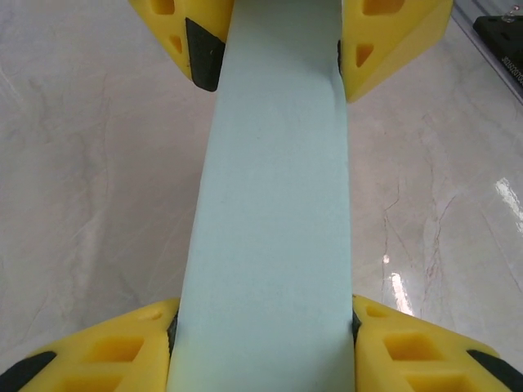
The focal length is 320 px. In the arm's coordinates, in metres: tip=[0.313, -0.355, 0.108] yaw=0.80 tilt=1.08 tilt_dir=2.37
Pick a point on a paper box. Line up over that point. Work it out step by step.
Paper box: pixel (274, 212)
Going straight down, the gripper lands at: (259, 318)
Error right in the picture ≈ 0.004 m
Error up in the picture ≈ 0.018 m
Picture right, in the arm's axes = (cos(yaw), sin(yaw)) = (cos(0.80), sin(0.80)) = (0.697, 0.717)
Picture up, in the arm's axes = (-sin(yaw), cos(yaw)) = (-0.717, 0.697)
Move = error right × picture right + error up × picture up = 0.004 × (0.697, 0.717) + 0.018 × (-0.717, 0.697) = (-0.010, 0.015) m
Target = tip + move = (0.313, -0.355) + (-0.010, 0.015) = (0.303, -0.340) m
Length of the move = √((-0.010)² + 0.015²) = 0.018 m
Lined up before the move (within 0.02 m)? 0.018 < 0.02, so yes
